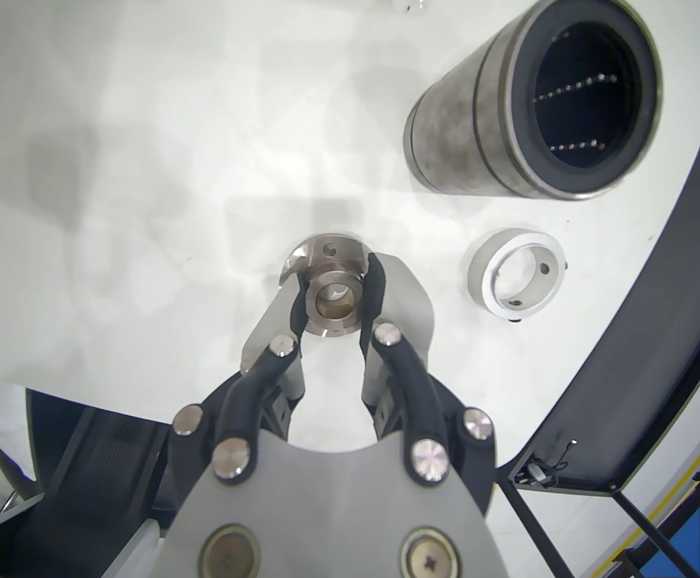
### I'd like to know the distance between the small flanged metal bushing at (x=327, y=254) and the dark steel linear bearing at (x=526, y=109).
About 0.092 m

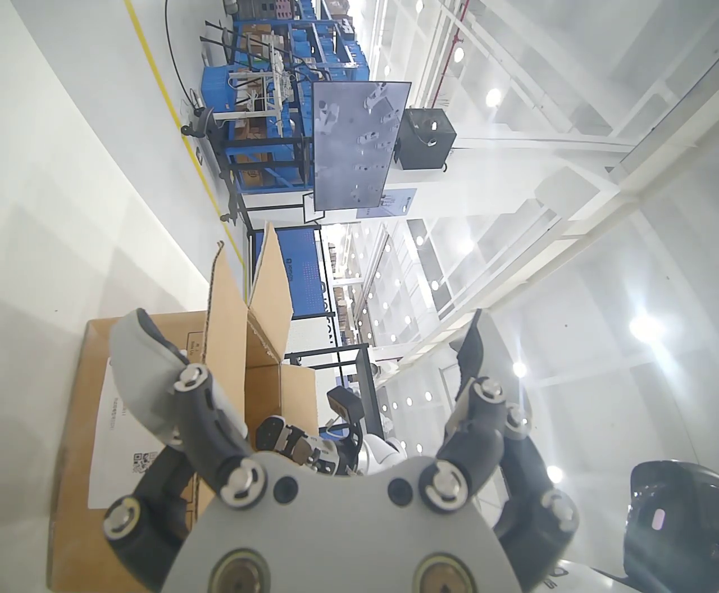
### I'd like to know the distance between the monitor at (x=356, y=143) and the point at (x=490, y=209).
About 2.656 m

